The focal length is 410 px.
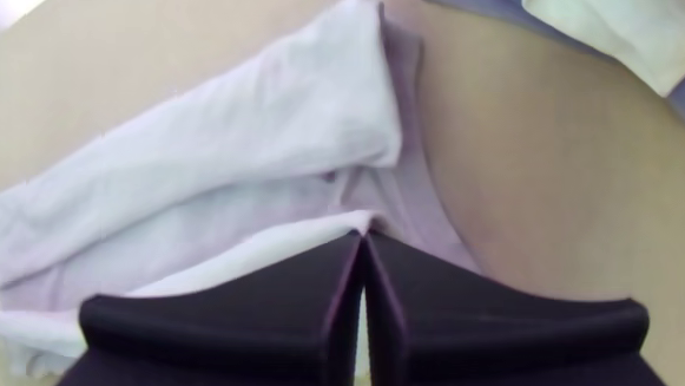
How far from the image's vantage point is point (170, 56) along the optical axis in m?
0.304

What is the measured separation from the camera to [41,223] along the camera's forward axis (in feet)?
1.118

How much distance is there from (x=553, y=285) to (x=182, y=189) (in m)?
0.260

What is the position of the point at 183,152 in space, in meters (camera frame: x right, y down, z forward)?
(-0.113, -0.026, 0.270)

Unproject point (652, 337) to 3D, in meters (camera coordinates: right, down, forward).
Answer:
(0.203, 0.107, 0.201)

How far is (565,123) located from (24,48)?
1.983 feet

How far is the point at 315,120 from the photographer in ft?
0.723

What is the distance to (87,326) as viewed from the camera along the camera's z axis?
0.044m

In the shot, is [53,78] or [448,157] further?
[53,78]

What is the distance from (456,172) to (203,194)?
0.179 m

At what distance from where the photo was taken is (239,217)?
11.15 inches

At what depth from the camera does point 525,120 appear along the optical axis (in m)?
0.226

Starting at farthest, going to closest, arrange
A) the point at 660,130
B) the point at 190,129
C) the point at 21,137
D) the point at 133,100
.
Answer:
1. the point at 21,137
2. the point at 133,100
3. the point at 190,129
4. the point at 660,130

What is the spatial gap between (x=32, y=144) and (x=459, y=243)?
1.522ft

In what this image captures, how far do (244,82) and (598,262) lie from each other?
24.5 cm

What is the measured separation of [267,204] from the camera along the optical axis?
268 mm

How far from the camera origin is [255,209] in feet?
0.903

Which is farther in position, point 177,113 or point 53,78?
point 53,78

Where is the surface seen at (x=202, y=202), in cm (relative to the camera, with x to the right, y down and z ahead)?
(-10.5, 0.9, 29.2)

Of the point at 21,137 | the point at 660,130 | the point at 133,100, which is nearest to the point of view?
the point at 660,130

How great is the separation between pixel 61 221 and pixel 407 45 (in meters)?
0.354

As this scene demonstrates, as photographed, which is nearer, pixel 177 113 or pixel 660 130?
pixel 660 130

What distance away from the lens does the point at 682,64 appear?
148 millimetres
